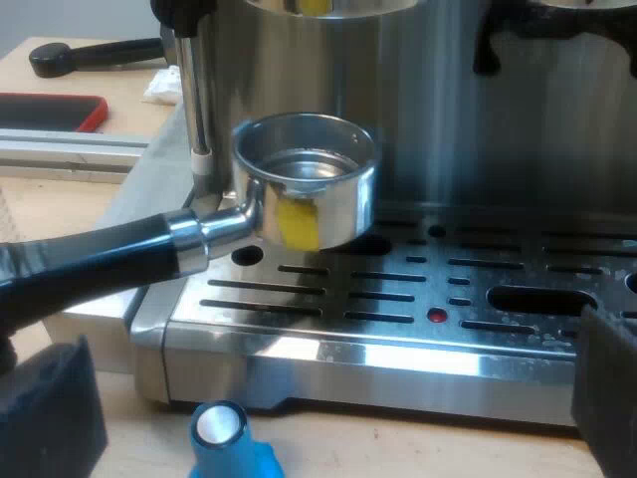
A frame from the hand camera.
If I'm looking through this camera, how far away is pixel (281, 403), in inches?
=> approx. 13.7 inches
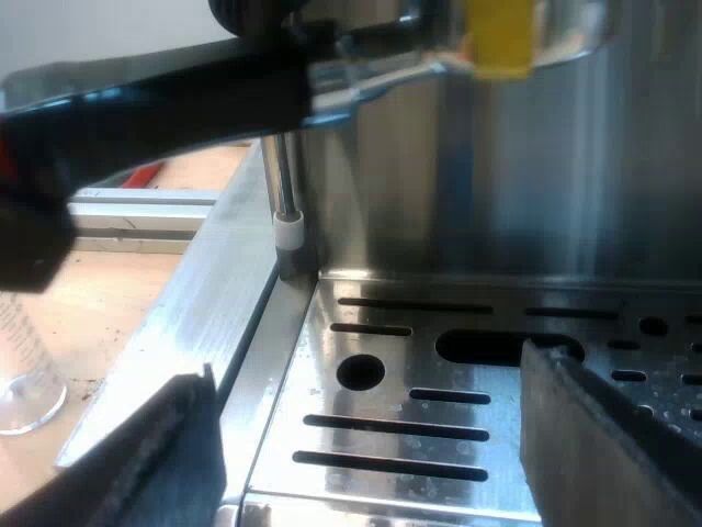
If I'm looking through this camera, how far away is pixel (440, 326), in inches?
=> approx. 10.9 inches
